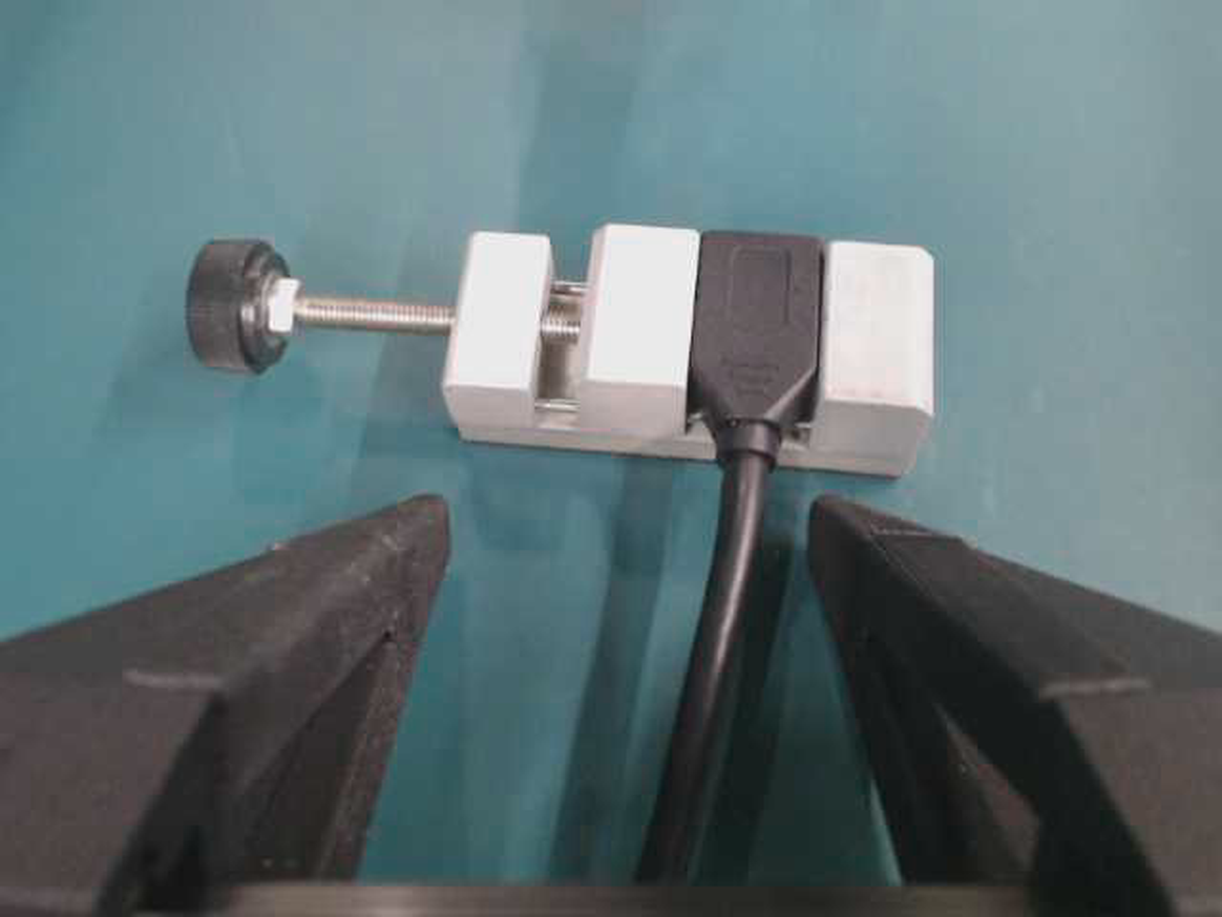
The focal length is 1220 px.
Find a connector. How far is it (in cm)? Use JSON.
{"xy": [753, 371], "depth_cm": 15.4}
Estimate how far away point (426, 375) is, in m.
0.180
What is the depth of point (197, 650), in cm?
10.1
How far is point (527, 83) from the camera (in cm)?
20.2
